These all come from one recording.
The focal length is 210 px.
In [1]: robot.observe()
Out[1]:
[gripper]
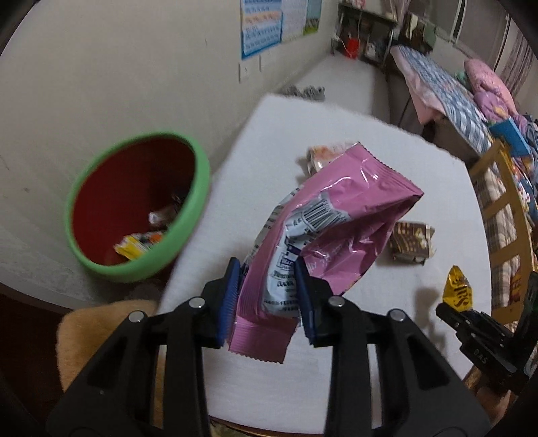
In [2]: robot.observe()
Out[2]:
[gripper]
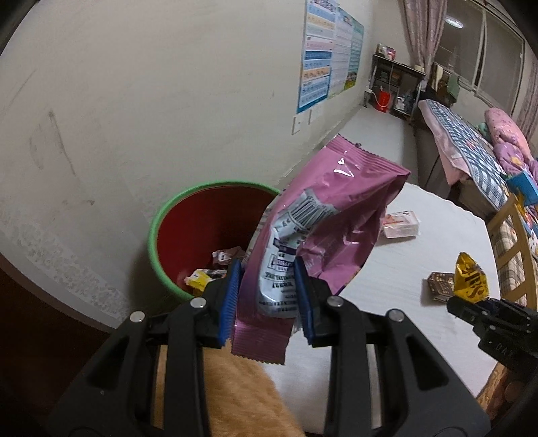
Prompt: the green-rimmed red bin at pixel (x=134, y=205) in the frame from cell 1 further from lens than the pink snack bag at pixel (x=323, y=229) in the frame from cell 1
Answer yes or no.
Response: yes

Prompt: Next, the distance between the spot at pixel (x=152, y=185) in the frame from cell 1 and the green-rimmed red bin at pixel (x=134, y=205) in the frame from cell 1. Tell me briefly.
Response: approx 2.3 in

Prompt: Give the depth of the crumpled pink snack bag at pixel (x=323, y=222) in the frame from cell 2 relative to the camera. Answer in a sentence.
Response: Its depth is about 4.2 in.

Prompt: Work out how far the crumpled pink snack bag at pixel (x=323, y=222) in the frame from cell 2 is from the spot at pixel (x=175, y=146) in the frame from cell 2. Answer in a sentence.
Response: I get 15.6 in.

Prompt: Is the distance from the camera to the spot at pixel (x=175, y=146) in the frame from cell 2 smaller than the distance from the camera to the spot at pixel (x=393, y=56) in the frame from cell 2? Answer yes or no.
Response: yes

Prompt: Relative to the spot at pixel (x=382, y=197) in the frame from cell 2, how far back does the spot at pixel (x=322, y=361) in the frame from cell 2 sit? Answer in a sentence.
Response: That's about 3.9 in.

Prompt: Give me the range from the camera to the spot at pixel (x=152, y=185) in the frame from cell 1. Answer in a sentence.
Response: That's 14.5 in.

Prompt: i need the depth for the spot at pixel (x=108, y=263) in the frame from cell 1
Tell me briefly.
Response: Close to 11.0 in.

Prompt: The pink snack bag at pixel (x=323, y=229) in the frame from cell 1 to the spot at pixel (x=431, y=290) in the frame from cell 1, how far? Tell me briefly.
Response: 9.7 in or so.

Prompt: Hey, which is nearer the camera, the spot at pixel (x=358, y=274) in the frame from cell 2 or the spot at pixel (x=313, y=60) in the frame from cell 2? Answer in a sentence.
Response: The spot at pixel (x=358, y=274) in the frame from cell 2 is in front.

